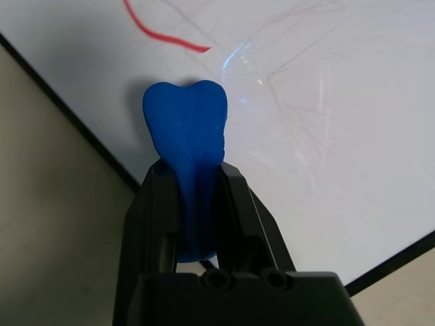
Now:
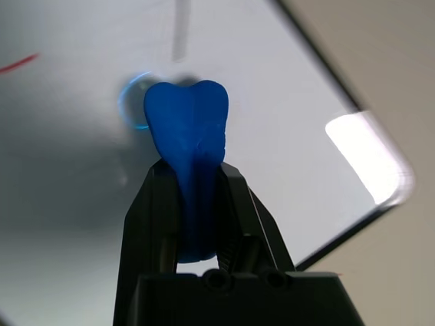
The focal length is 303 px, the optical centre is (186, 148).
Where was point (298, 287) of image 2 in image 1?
on the gripper
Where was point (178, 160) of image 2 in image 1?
moved
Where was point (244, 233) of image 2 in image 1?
on the gripper
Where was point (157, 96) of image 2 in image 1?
moved
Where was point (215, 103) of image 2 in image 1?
moved
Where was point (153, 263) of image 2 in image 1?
on the gripper
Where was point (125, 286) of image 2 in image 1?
on the gripper
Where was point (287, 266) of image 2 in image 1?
on the gripper
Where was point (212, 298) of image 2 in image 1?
on the gripper
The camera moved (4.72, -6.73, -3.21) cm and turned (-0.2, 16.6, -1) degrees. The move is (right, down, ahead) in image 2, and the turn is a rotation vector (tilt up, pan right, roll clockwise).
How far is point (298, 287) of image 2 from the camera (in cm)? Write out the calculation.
In image 1: it moves with the camera, so can't triangulate
Depth ~ 6.5 cm
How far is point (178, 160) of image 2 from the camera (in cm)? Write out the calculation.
In image 1: it moved, so can't triangulate
Depth ~ 11.5 cm
